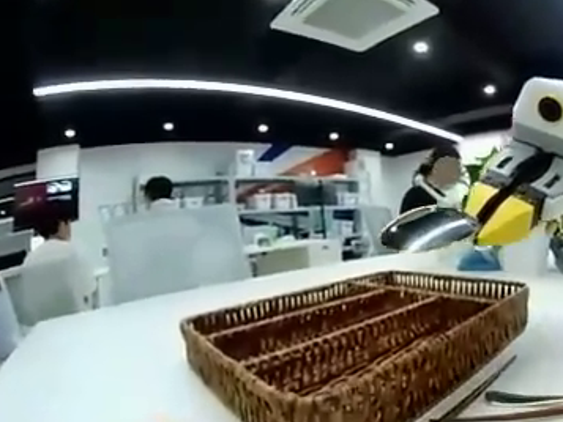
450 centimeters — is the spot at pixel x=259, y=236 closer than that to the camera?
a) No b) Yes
b
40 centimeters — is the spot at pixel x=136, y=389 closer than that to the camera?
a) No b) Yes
b
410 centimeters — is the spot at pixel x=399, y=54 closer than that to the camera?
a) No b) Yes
b
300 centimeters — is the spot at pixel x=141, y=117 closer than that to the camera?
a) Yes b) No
b
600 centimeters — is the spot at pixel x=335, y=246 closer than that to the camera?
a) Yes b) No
a
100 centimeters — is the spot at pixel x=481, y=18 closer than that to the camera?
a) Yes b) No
b
